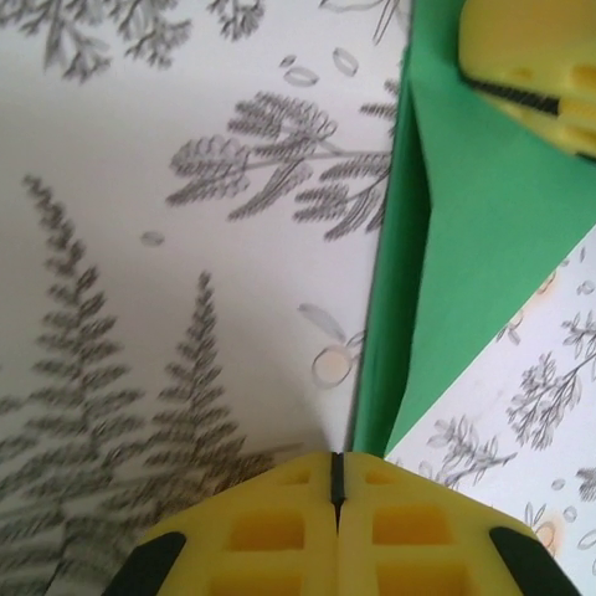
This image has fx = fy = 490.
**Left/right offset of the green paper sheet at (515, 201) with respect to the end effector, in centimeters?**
4.3cm to the right to line up with the green paper sheet at (515, 201).

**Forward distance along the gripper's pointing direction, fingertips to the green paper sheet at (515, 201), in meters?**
Looks like 0.045m.

